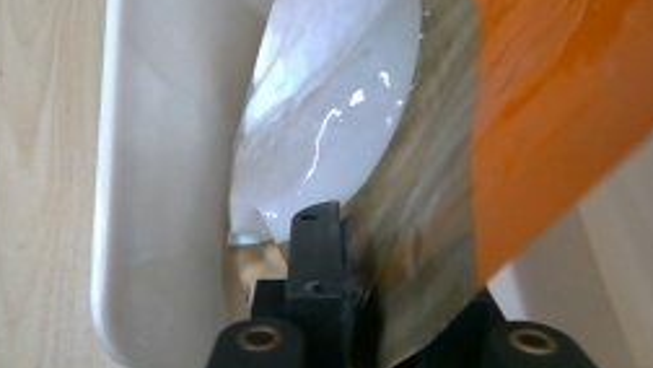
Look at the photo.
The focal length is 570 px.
- depth from camera for the surface at (34, 242)
No need to be exact.
- The depth is 0.21 metres.
- Along the camera's viewing axis, how much farther is the surface at (182, 301) than the surface at (428, 343)? No need to be exact.
- The surface at (182, 301) is farther by 0.04 metres.
- i need the depth for the surface at (226, 45)
No need to be exact.
- Its depth is about 0.17 metres.
- How much larger is the depth of the surface at (53, 27) than that of the surface at (177, 169)? No need to be exact.
- Around 0.12 metres, I think.
- Where along the depth axis is the surface at (133, 89), counting from the camera? No need to be exact.
- Its depth is about 0.12 metres.
